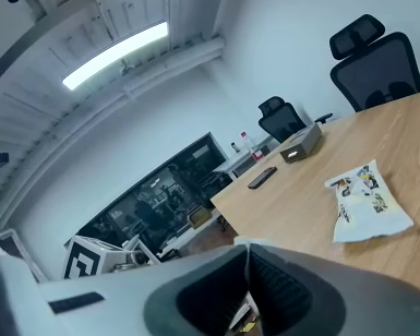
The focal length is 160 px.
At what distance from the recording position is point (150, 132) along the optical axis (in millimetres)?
2882

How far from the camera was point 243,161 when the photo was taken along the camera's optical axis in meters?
2.092

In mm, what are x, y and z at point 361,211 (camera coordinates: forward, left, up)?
(169, -213, -66)

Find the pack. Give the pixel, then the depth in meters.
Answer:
[366, 202], 0.169 meters

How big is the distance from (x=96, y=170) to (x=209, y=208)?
82.87 inches

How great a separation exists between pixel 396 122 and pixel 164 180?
303.9cm

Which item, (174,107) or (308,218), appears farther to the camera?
(174,107)

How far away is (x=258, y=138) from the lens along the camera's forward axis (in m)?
2.718

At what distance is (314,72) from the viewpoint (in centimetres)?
134.1

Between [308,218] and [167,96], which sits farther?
[167,96]

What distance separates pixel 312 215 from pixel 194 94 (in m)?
3.048

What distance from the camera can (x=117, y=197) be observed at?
285.3 centimetres

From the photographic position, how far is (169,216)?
3.024 metres

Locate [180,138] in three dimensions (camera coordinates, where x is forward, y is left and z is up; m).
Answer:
(2.932, 0.525, 0.505)

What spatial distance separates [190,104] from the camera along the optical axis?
292.5cm

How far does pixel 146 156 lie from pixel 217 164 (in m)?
1.256

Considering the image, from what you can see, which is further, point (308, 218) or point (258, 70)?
point (258, 70)

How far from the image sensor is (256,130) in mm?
3019
